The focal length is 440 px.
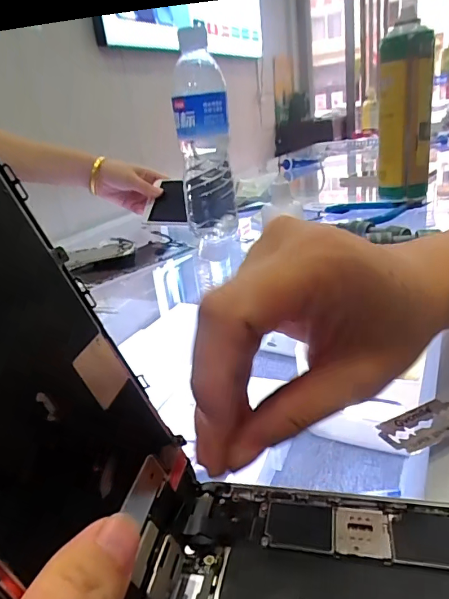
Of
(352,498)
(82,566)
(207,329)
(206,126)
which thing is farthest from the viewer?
(206,126)

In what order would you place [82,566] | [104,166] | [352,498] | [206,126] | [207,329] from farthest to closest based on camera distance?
[104,166], [206,126], [352,498], [207,329], [82,566]

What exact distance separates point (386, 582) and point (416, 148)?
1.843 ft

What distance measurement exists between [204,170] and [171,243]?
93mm

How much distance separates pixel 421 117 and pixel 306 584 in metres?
0.627

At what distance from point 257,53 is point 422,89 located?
2.225m

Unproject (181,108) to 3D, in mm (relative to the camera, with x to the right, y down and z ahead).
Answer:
(-45, -204, 469)

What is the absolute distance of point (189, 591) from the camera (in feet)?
0.451

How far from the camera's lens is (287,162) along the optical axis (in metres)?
1.028

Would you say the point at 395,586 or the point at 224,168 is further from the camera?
the point at 224,168

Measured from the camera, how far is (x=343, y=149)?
4.866 feet

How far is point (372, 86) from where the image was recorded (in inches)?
84.96

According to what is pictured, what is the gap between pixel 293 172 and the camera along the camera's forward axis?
107.9cm

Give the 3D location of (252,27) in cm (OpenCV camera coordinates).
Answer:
(15.2, -148.1, 240.1)

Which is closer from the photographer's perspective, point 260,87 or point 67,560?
point 67,560

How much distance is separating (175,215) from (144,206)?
72 millimetres

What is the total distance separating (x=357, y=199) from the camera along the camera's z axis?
32.49 inches

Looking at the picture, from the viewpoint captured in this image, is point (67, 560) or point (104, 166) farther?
point (104, 166)

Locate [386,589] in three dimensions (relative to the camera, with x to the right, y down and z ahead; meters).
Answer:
(0.047, 0.083, 0.127)

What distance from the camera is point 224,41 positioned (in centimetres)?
249.9

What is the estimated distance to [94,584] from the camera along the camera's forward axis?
95mm

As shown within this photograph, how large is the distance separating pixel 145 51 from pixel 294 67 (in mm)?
1108

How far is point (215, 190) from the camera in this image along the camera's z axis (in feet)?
1.712
